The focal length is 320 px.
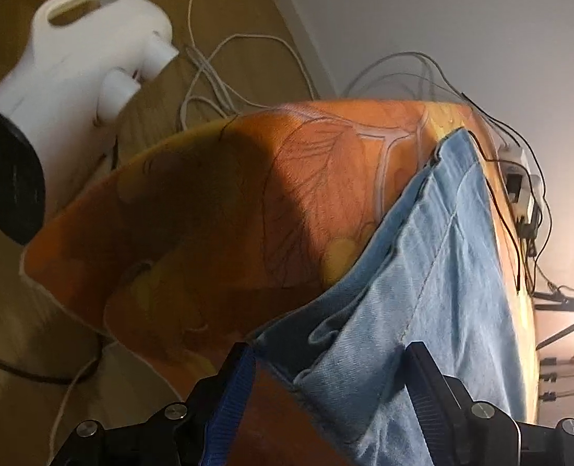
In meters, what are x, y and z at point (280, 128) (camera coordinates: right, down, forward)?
(-0.003, -0.035, 0.103)

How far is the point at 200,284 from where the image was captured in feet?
0.48

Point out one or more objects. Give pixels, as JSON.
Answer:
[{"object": "white garment steamer", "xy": [70, 97]}]

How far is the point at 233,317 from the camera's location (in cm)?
13.8

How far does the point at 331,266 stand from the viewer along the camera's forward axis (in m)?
0.10

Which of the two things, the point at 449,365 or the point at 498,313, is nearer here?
the point at 449,365

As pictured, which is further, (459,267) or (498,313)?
(498,313)

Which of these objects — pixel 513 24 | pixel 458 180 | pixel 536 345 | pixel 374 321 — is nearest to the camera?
pixel 374 321

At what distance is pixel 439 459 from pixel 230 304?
10.2 centimetres

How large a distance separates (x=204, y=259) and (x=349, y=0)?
773 millimetres

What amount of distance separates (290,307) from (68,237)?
168mm

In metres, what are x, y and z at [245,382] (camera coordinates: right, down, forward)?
(-0.014, 0.047, 0.095)

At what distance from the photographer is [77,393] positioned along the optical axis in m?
0.29

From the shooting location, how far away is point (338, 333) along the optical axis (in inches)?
3.42

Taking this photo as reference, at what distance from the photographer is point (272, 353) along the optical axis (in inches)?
3.81

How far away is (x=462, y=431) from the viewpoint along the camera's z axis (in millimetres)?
60

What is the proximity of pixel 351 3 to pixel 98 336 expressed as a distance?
32.43 inches

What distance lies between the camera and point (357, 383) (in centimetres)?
8.6
